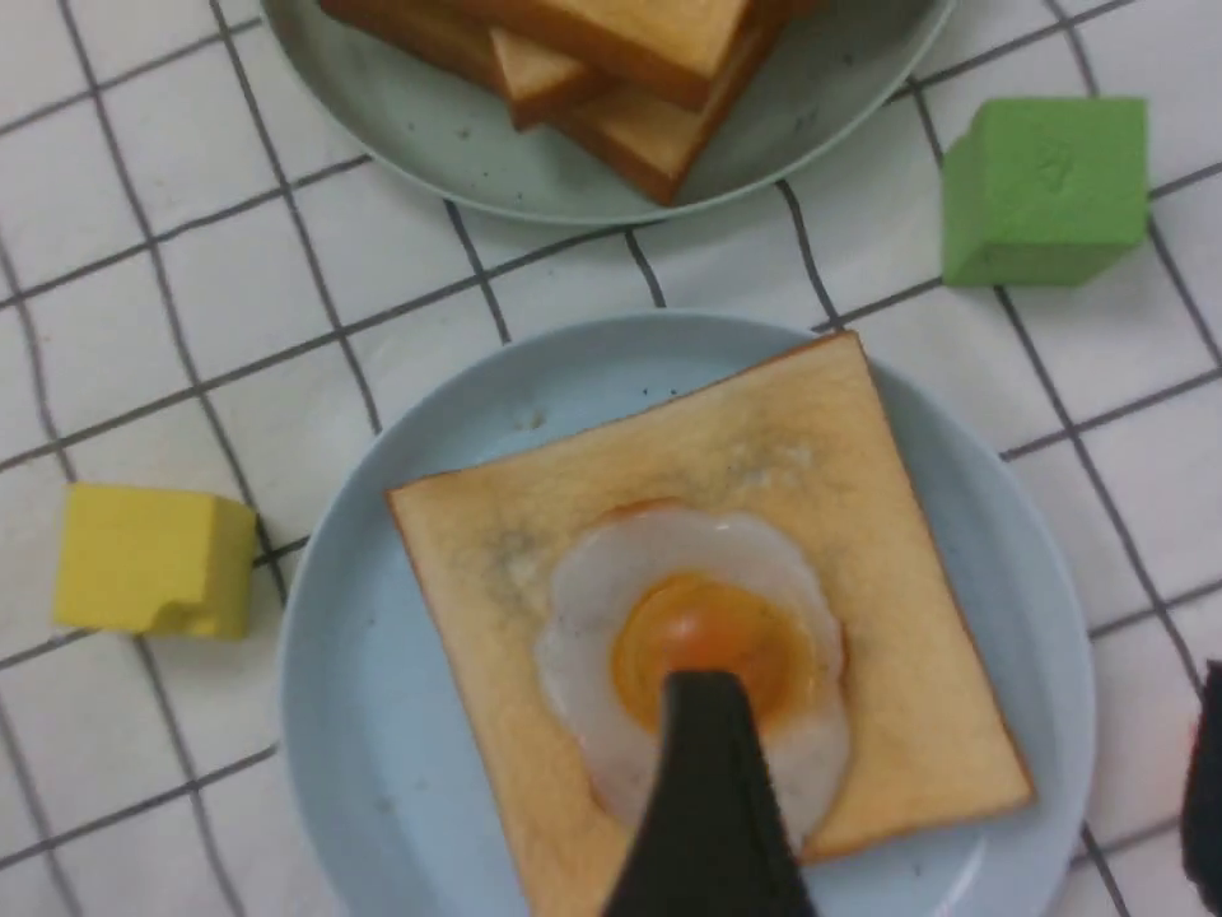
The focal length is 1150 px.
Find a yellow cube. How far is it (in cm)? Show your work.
Position in the image: (158, 545)
Opposite edges: (61, 553), (250, 569)
Span in pixels = √((250 - 61)² + (569 - 553)²) = 190 px
Physical span ≈ 4.4 cm
Depth = focal length × physical span / span in pixels = 1150 × 4.4 / 190 = 26.6 cm
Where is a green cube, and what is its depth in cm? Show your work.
Position in the image: (1046, 192)
Opposite edges: (1045, 98), (1045, 284)
Span in pixels = 284 - 98 = 186 px
Physical span ≈ 4.3 cm
Depth = focal length × physical span / span in pixels = 1150 × 4.3 / 186 = 26.6 cm
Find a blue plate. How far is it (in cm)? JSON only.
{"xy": [390, 785], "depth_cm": 28.4}
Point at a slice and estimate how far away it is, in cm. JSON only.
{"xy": [769, 447], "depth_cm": 25.8}
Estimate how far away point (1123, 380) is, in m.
0.281
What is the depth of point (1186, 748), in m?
0.269
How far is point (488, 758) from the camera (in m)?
0.266
